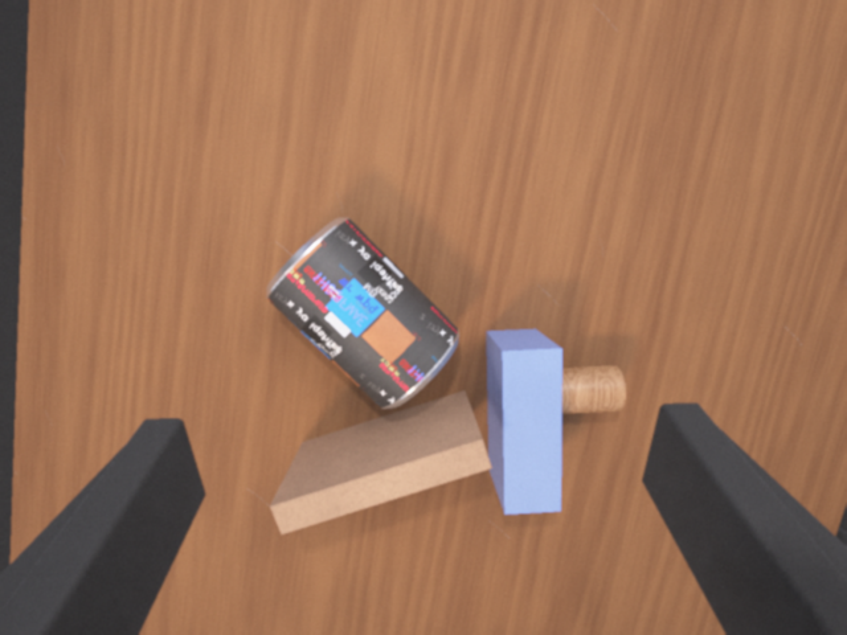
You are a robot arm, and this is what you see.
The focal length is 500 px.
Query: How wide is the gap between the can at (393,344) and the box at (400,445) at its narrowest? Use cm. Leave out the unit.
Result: 2.0
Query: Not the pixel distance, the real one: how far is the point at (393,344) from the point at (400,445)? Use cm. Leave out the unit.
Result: 6.9
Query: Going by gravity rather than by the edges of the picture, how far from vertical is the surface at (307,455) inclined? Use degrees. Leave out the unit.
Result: 0
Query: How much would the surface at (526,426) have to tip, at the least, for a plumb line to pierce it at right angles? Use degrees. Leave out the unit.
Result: 0
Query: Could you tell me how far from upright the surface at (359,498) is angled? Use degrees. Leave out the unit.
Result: 90
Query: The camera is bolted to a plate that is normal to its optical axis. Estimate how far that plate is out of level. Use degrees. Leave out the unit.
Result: 10
